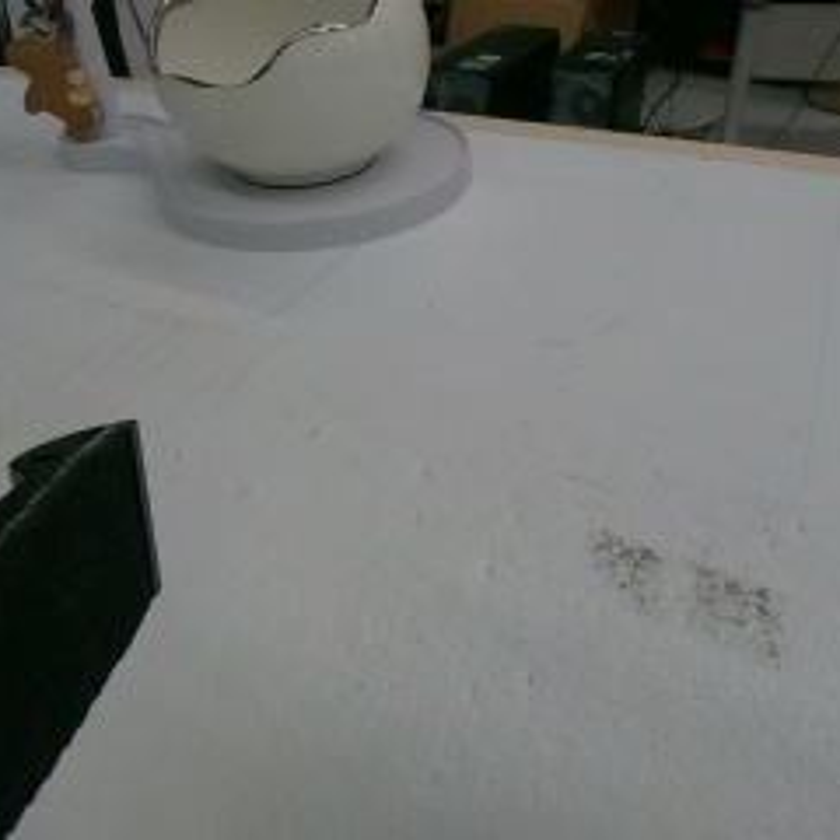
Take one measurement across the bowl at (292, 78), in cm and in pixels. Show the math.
Real size ≈ 12.1 cm
Edges: (159, 92), (421, 92)
Apparent size = 421 - 159 = 262 px
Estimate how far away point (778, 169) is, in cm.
39.5
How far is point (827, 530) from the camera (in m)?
0.211
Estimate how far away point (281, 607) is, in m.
0.201
